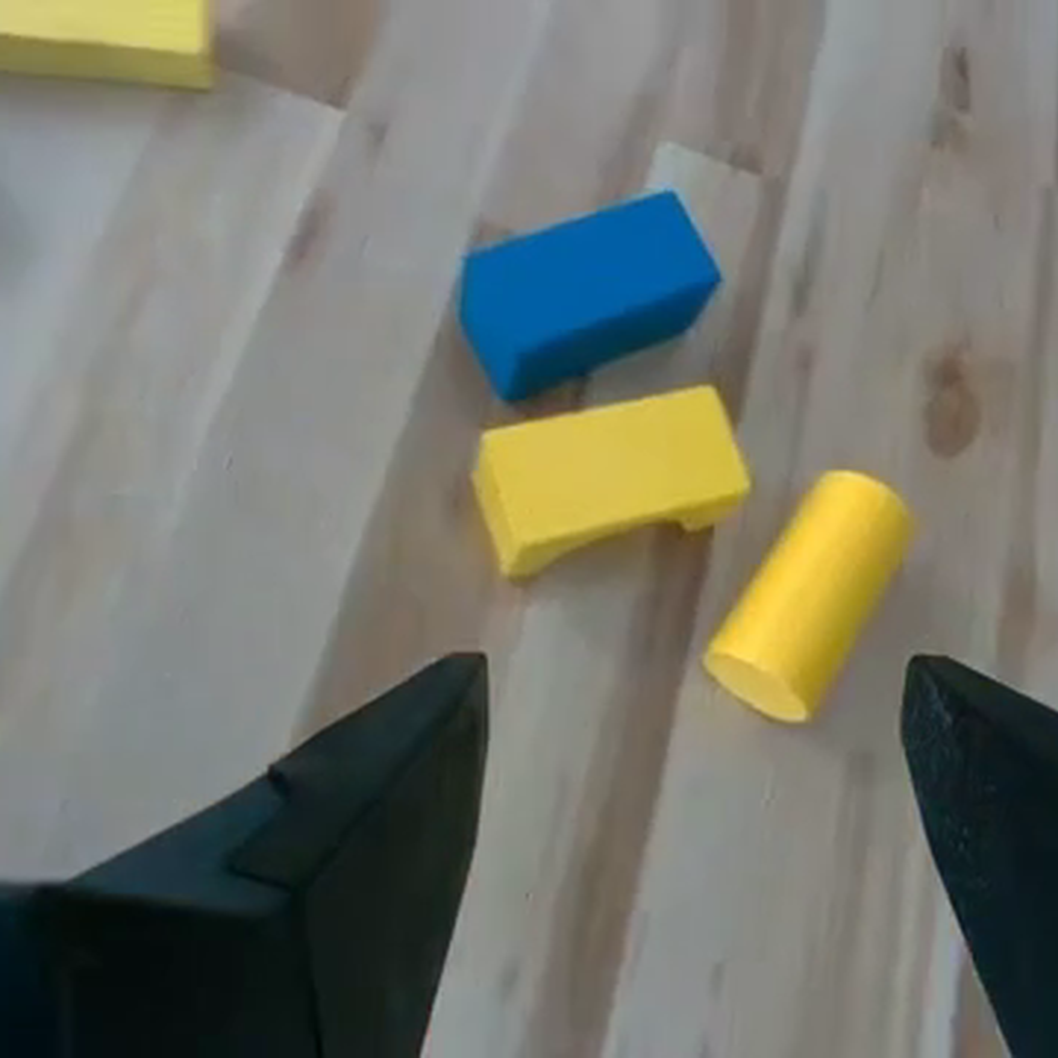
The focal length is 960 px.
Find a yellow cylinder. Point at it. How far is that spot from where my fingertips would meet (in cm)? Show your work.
Where the fingertips would meet: pixel (715, 704), depth ≈ 11.0 cm
Yellow cylinder: pixel (809, 598), depth ≈ 23.0 cm
Forward = object depth − fingertip depth = 23.0 − 11.0 = 12.0 cm
Right of the fingertips ≈ 3.4 cm
Down from the fingertips ≈ -0.5 cm
Straight-line distance = √(forward² + right² + down²) = √(12.0² + 3.4² + (-0.5)²) = 12.5 cm
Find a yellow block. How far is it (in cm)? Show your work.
Pixel: (609, 474)
Edge pixels: (591, 408), (624, 530)
Span in the image = √((624 − 591)² + (530 − 408)²) = 126 px
Real span ≈ 3.0 cm
Depth = focal length × real span / span in the image = 960 × 3.0 / 126 = 22.9 cm
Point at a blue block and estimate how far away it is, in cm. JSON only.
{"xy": [586, 289], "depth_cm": 23.5}
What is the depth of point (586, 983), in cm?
21.8
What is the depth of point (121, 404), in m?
0.23
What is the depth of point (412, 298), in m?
0.25
